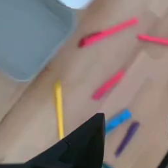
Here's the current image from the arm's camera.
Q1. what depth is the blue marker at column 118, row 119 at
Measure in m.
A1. The camera is separated from the blue marker at column 118, row 119 by 0.428m.

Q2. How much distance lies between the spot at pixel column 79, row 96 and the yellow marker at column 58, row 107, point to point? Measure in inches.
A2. The straight-line distance between the spot at pixel column 79, row 96 and the yellow marker at column 58, row 107 is 1.8in.

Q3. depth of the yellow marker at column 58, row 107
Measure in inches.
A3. Relative to the camera, the yellow marker at column 58, row 107 sits at a depth of 16.4in.

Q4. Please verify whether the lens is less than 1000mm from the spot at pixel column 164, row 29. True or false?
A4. true

